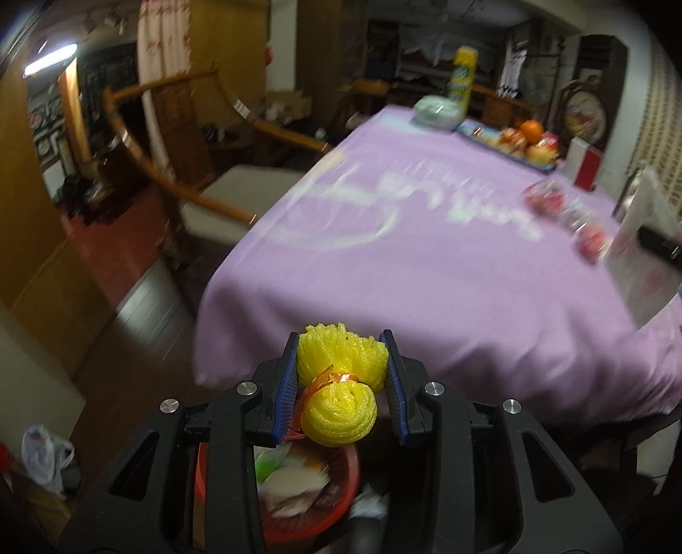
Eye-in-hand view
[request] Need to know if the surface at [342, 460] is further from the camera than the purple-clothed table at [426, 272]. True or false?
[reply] True.
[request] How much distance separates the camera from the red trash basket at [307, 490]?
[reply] 25.6 cm.
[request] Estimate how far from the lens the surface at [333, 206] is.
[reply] 26.9 cm.
